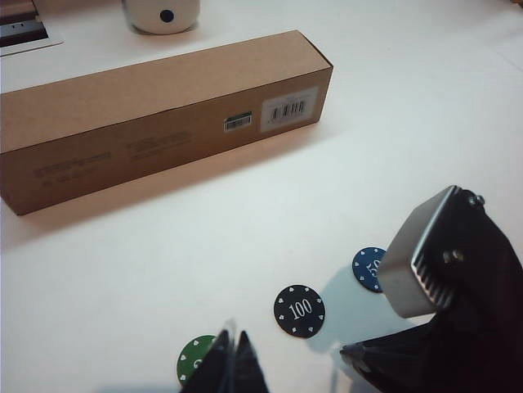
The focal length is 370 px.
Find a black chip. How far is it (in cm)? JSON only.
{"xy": [299, 311], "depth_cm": 27.8}
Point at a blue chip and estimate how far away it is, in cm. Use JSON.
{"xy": [368, 267], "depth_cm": 30.4}
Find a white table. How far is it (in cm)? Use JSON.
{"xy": [425, 106], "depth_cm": 42.8}
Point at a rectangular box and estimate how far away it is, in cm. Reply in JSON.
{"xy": [154, 114], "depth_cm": 29.0}
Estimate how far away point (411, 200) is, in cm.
34.9
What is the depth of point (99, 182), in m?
0.314
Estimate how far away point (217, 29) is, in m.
0.473
